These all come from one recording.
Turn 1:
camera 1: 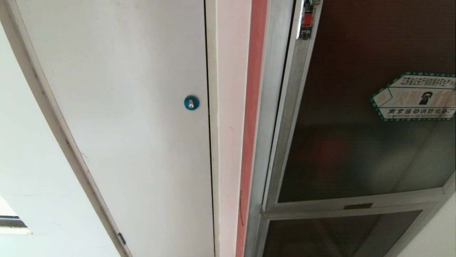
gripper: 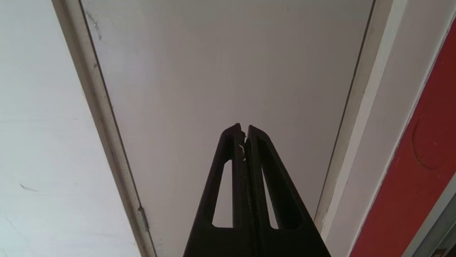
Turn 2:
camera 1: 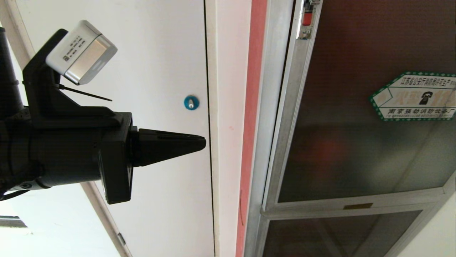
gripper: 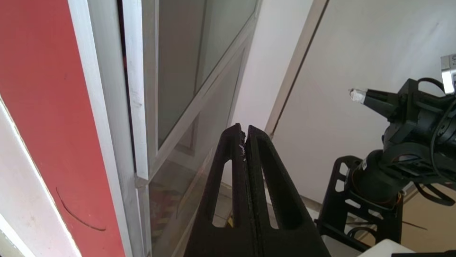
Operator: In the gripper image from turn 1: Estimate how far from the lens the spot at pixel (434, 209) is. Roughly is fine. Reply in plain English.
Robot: The z-distance from the camera to the spot at pixel (434, 209) is 554mm.
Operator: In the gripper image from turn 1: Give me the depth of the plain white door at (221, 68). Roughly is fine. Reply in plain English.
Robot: The camera is separated from the plain white door at (221, 68) by 588mm.
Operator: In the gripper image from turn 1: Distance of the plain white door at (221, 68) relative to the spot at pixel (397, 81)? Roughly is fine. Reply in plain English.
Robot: Going straight from the spot at pixel (397, 81) to the plain white door at (221, 68) covers 326mm.
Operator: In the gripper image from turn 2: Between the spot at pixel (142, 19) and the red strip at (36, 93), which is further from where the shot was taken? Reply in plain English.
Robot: Of the red strip at (36, 93) and the spot at pixel (142, 19), the camera is farther from the red strip at (36, 93).
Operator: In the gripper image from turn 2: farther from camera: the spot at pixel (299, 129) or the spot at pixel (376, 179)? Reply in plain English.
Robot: Given the spot at pixel (299, 129) and the spot at pixel (376, 179), the farther one from the lens is the spot at pixel (299, 129).
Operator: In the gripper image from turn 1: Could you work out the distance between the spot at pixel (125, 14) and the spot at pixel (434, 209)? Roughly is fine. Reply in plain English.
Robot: The actual distance between the spot at pixel (125, 14) and the spot at pixel (434, 209) is close to 639mm.
